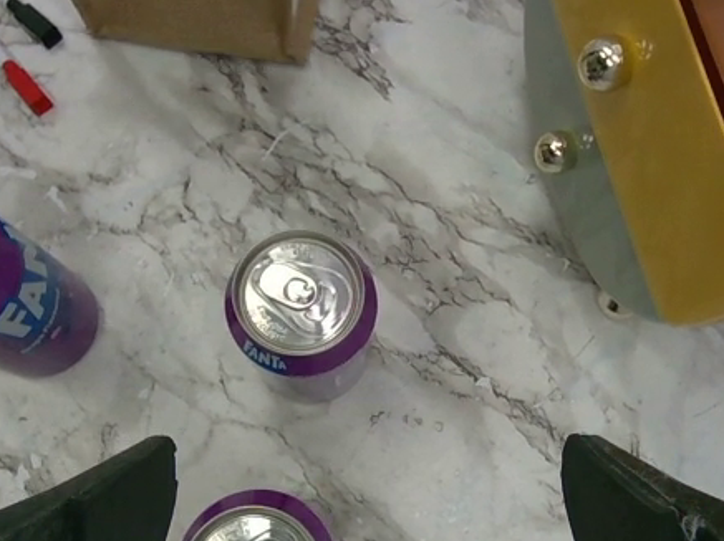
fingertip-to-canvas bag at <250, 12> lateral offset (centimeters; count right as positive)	-7.3
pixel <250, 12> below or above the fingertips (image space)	above
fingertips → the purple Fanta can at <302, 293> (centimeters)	13.1
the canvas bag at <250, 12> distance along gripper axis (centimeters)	31.4
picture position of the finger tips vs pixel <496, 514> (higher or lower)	higher
